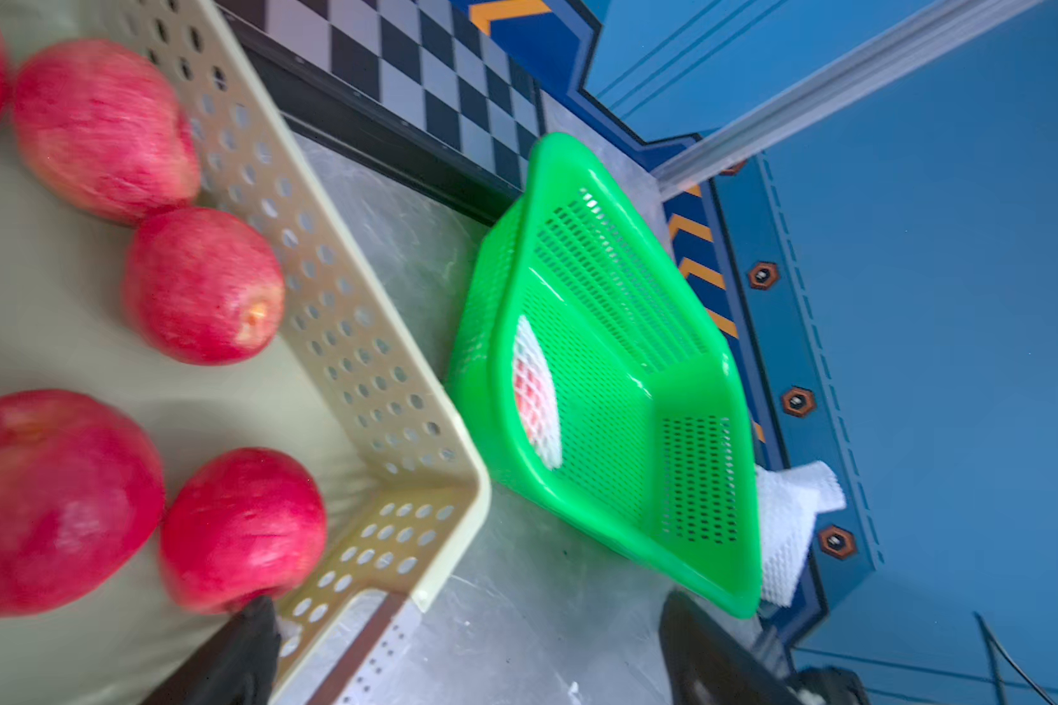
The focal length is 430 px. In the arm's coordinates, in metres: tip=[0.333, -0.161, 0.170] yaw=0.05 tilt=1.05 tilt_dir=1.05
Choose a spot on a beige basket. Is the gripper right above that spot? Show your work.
Beige basket: at (398, 470)
Spot straight below the gripper: (291, 585)
Gap right in the image ≈ 0.061 m
Gap up in the image ≈ 0.049 m
Image right, in the arm's axes = (cos(yaw), sin(yaw)) = (cos(0.05), sin(0.05)) = (0.999, 0.050)
Image up, in the arm's axes = (-sin(yaw), cos(yaw)) = (-0.050, 0.999)
Move = gap right * image right + gap up * image up = 0.061 * (0.999, 0.050) + 0.049 * (-0.050, 0.999) = (0.058, 0.052) m
New position = tip + move = (0.333, -0.161) + (0.058, 0.052) = (0.391, -0.109) m
Length of the move = sqrt(0.058^2 + 0.052^2) = 0.078 m
Lined up (within 0.02 m)? 0.078 >= 0.02, so no
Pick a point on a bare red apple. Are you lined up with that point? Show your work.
Bare red apple: at (101, 123)
Spot straight below the gripper: (291, 585)
Gap right in the image ≈ -0.091 m
Gap up in the image ≈ 0.146 m
Image right, in the arm's axes = (cos(yaw), sin(yaw)) = (cos(0.05), sin(0.05)) = (0.999, 0.050)
Image up, in the arm's axes = (-sin(yaw), cos(yaw)) = (-0.050, 0.999)
Move = gap right * image right + gap up * image up = -0.091 * (0.999, 0.050) + 0.146 * (-0.050, 0.999) = (-0.098, 0.141) m
New position = tip + move = (0.333, -0.161) + (-0.098, 0.141) = (0.235, -0.020) m
Length of the move = sqrt((-0.098)^2 + 0.141^2) = 0.172 m
Lined up (within 0.02 m)? 0.172 >= 0.02, so no
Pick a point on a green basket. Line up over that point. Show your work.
Green basket: at (648, 483)
Spot straight below the gripper: (291, 585)
Gap right in the image ≈ 0.409 m
Gap up in the image ≈ 0.071 m
Image right, in the arm's axes = (cos(yaw), sin(yaw)) = (cos(0.05), sin(0.05)) = (0.999, 0.050)
Image up, in the arm's axes = (-sin(yaw), cos(yaw)) = (-0.050, 0.999)
Move = gap right * image right + gap up * image up = 0.409 * (0.999, 0.050) + 0.071 * (-0.050, 0.999) = (0.405, 0.091) m
New position = tip + move = (0.333, -0.161) + (0.405, 0.091) = (0.738, -0.070) m
Length of the move = sqrt(0.405^2 + 0.091^2) = 0.415 m
Lined up before the move (within 0.02 m)? 0.415 >= 0.02, so no
